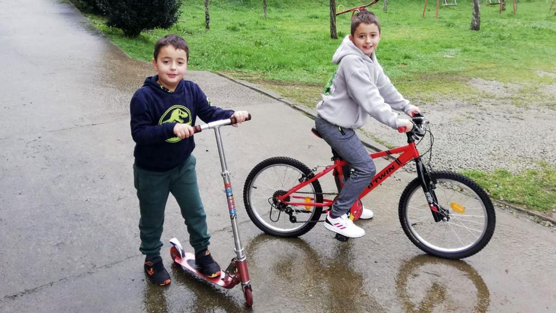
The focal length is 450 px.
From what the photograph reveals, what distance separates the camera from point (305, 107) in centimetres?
679

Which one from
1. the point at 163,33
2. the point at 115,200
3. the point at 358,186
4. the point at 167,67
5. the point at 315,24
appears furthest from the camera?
the point at 315,24

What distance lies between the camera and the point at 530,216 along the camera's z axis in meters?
4.07

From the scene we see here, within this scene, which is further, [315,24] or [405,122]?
[315,24]

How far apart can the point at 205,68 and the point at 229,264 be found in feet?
23.0

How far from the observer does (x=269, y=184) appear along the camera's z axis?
3812 millimetres

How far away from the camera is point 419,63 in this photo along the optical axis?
11266 mm

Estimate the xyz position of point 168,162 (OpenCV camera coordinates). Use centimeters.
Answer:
(-69, 4, 285)

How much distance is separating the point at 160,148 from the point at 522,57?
503 inches

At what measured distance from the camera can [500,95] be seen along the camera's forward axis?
27.2 feet

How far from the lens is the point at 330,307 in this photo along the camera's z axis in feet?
9.62

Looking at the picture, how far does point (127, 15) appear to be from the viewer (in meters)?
11.1

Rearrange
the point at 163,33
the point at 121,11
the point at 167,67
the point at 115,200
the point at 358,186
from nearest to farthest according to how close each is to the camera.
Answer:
the point at 167,67 → the point at 358,186 → the point at 115,200 → the point at 121,11 → the point at 163,33

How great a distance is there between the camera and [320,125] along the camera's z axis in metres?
3.44

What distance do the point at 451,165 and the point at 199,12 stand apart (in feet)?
59.0

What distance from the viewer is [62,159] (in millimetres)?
4816

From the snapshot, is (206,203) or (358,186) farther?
(206,203)

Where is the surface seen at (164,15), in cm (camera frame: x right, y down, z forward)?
(-291, -359, 1152)

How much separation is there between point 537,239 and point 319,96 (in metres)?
4.50

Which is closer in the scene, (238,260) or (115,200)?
(238,260)

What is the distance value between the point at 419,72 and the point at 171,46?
8592mm

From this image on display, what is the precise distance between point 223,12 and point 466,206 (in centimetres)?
2043

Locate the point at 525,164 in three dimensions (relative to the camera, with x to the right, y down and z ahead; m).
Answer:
(2.88, 0.09, 5.24)
